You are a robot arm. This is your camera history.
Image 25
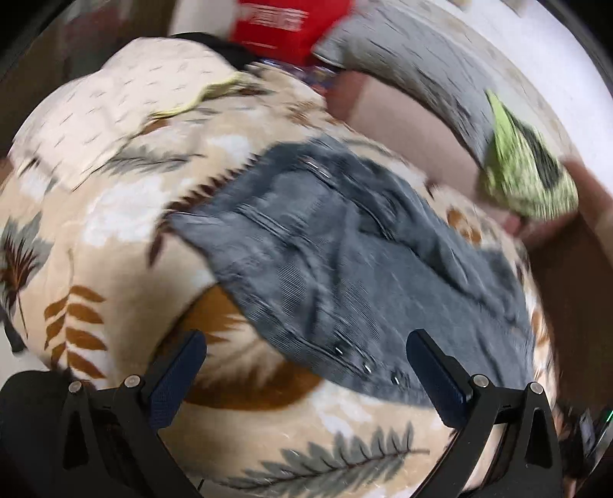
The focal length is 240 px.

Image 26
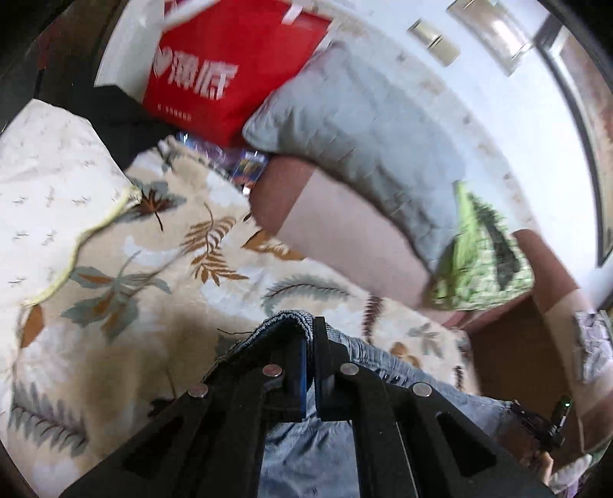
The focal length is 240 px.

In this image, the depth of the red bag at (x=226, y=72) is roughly 10.9 inches.
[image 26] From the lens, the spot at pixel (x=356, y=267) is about 21.9 inches away.
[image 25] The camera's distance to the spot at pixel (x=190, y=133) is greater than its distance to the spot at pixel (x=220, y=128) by 1.5 inches.
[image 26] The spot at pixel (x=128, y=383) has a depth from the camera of 5.7 inches.
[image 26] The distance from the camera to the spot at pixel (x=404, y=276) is 22.6 inches.
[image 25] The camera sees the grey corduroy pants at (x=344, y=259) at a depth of 7.7 inches.
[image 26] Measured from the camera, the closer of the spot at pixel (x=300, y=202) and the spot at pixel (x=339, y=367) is the spot at pixel (x=339, y=367).
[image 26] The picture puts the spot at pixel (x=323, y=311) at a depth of 16.5 inches.
